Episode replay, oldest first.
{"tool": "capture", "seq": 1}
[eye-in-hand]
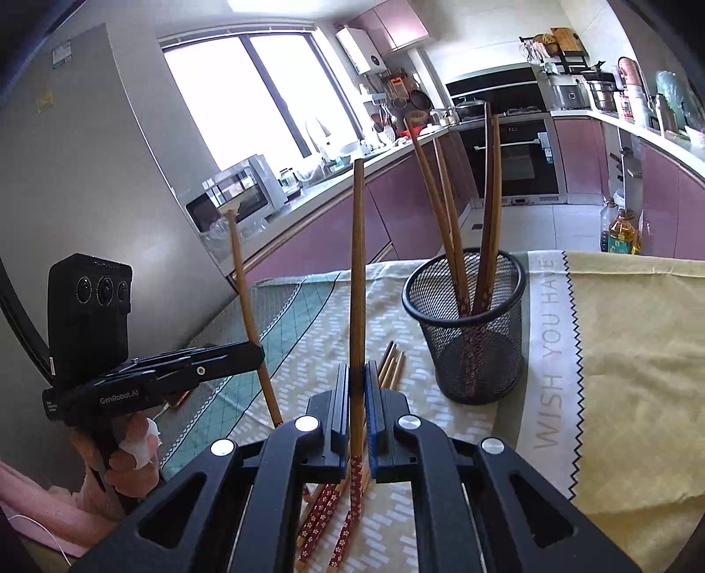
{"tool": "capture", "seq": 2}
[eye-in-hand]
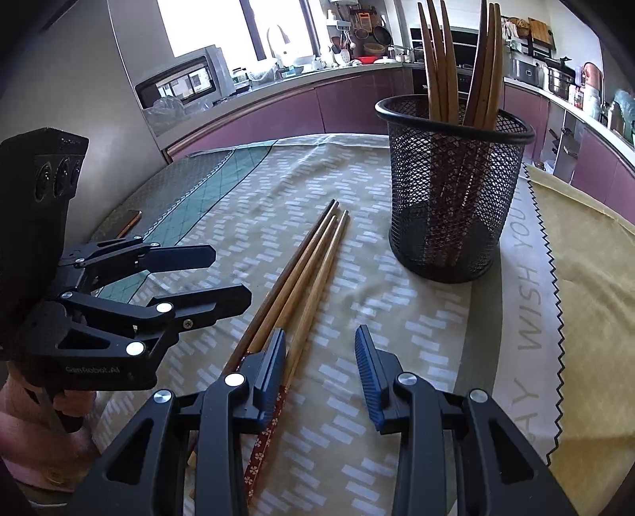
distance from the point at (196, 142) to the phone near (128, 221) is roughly 39.5 centimetres
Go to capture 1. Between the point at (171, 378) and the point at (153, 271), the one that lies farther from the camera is the point at (153, 271).
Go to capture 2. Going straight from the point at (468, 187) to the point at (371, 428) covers 12.0 centimetres.
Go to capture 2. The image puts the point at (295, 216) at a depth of 21.2 centimetres.
